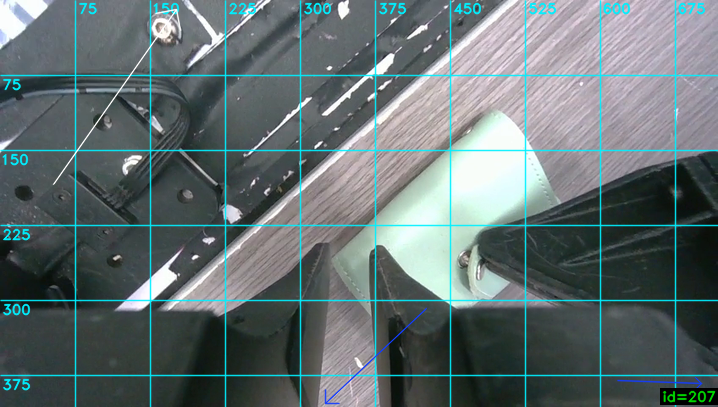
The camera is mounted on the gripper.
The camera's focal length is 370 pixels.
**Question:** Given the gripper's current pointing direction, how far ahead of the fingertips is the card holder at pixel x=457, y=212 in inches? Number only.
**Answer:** 0.9

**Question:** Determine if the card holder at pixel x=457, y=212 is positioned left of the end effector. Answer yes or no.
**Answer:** no

